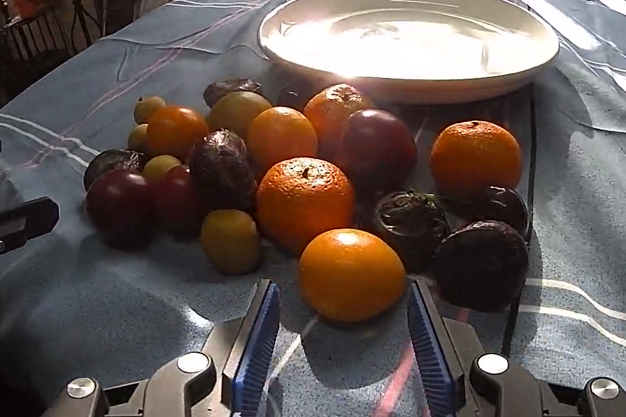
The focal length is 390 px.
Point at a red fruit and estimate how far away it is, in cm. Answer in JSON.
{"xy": [120, 208], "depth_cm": 15.9}
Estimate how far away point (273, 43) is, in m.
0.30
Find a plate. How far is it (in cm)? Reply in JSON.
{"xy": [417, 43], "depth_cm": 32.7}
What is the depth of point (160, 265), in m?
0.16
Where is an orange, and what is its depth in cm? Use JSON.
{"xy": [305, 197], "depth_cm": 15.6}
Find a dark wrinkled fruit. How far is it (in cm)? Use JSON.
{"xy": [480, 265], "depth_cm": 13.6}
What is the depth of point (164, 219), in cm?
17.2
